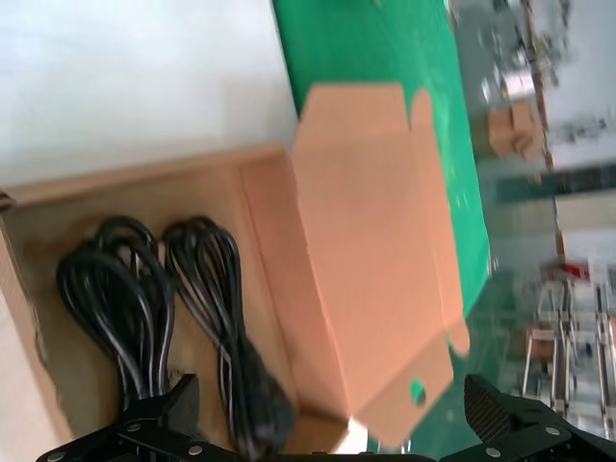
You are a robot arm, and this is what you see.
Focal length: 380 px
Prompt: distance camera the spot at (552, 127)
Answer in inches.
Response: 222.6 in

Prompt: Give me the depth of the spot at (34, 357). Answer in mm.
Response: 160 mm

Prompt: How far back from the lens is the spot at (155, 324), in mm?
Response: 211 mm

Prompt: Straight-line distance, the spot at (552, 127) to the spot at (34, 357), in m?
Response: 6.881 m

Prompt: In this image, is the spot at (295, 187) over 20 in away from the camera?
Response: no

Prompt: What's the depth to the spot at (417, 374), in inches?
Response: 15.3 in

